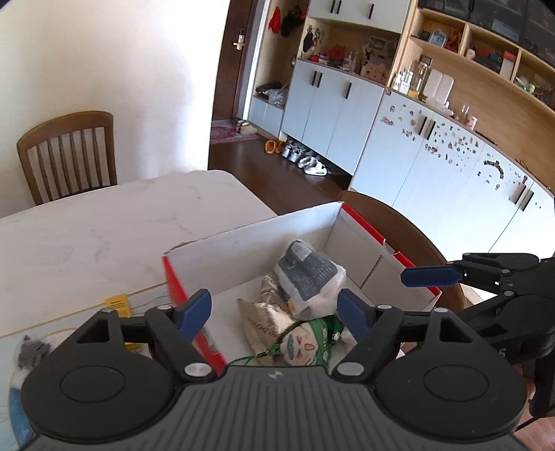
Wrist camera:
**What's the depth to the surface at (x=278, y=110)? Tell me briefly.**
That's 2.480 meters.

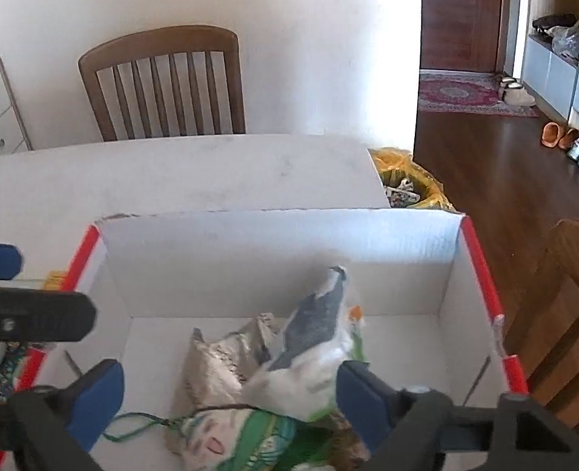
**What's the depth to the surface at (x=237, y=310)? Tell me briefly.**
That's 0.367 meters.

